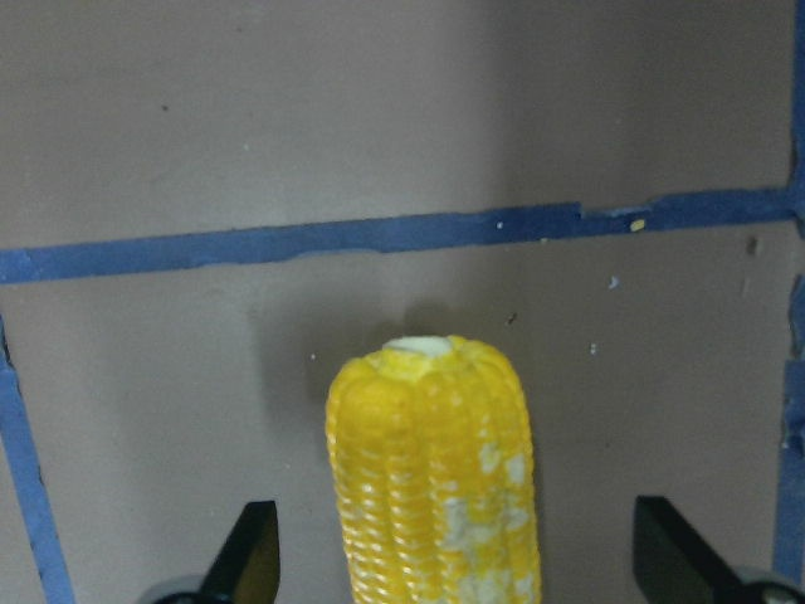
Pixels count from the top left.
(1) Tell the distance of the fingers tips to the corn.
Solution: ~3.9cm
